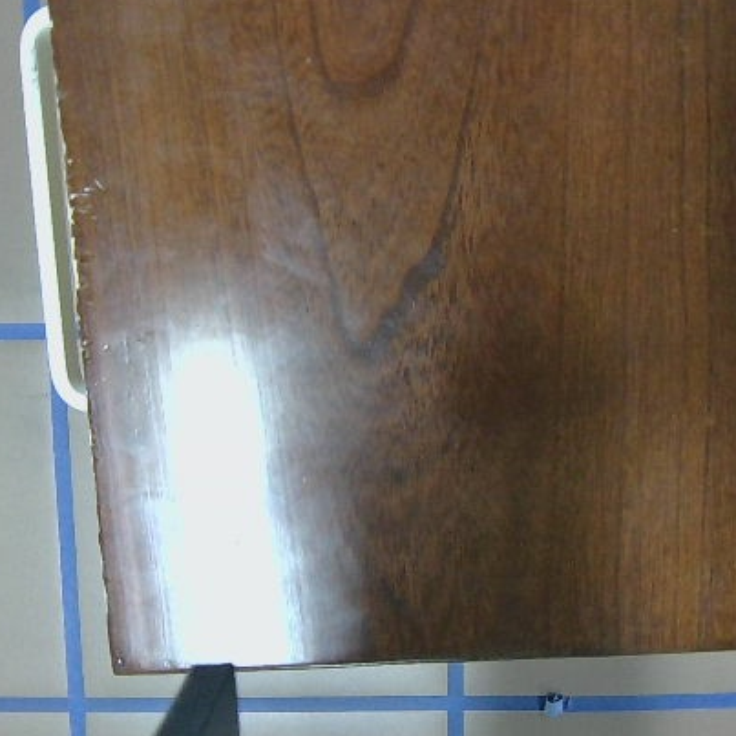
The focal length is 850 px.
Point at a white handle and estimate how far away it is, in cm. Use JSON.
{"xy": [46, 179], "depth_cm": 38.2}
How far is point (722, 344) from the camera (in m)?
0.301
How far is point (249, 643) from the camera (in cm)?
31.2
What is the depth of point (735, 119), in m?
0.291
